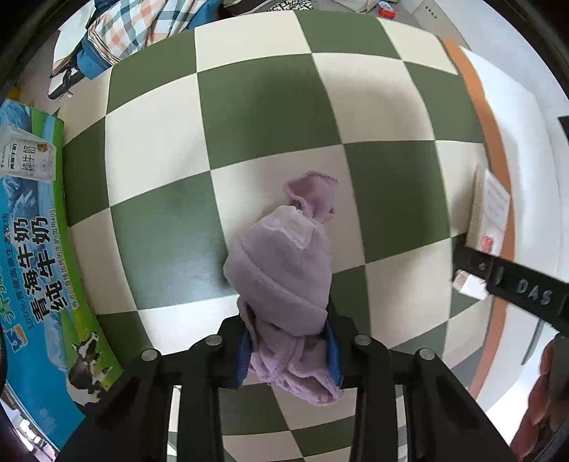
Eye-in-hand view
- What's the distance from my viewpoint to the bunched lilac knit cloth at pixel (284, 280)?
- 9.0 cm
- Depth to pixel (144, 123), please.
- 10.1 cm
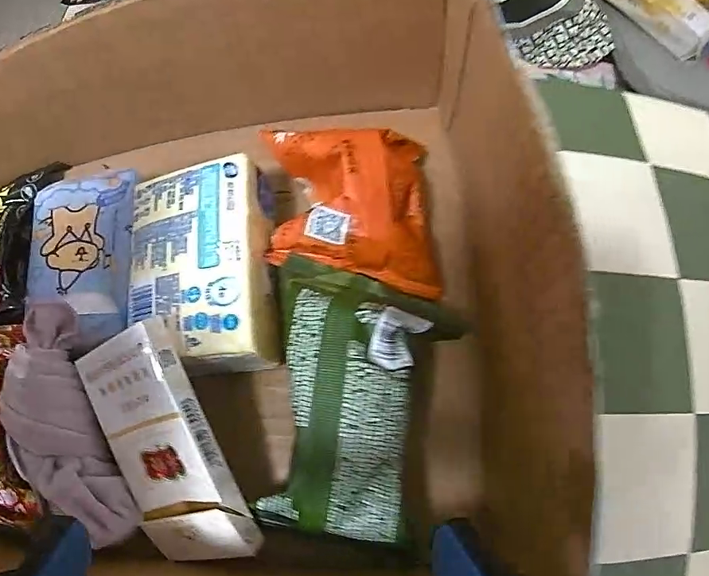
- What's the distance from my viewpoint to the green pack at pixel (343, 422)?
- 17.0 cm
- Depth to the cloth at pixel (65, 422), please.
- 18.8 cm
